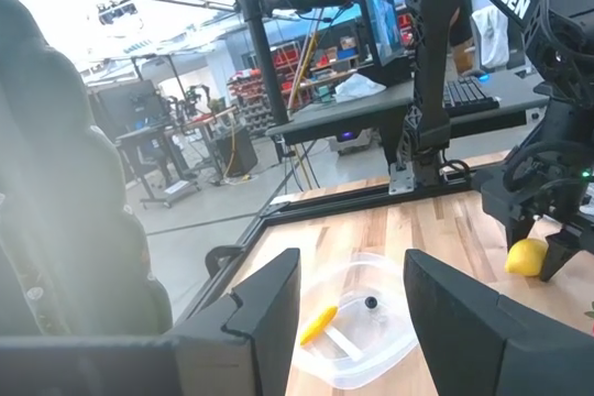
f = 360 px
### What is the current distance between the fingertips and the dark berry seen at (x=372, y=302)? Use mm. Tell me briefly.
About 361 mm straight-line.

